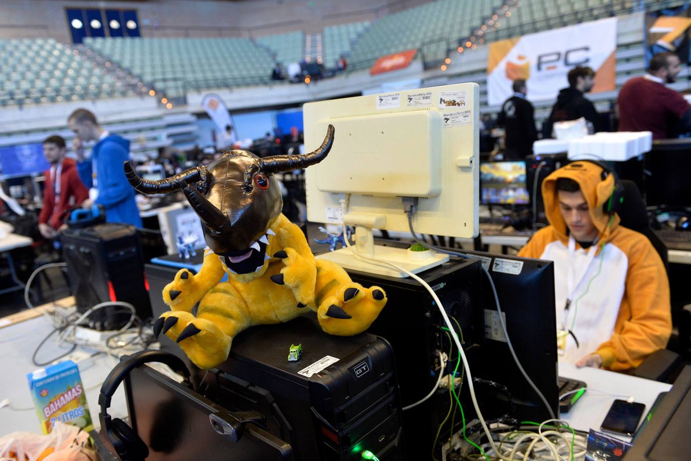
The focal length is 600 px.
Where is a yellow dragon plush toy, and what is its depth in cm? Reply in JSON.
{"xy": [253, 260], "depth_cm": 119.3}
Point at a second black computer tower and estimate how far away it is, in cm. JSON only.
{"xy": [106, 270], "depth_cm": 218.0}
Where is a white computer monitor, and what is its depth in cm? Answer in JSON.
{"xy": [397, 167], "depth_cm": 136.5}
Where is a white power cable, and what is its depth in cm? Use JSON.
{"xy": [440, 310], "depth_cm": 126.0}
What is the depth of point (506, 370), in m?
1.45
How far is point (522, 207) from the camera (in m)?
3.63
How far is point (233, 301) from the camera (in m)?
1.22
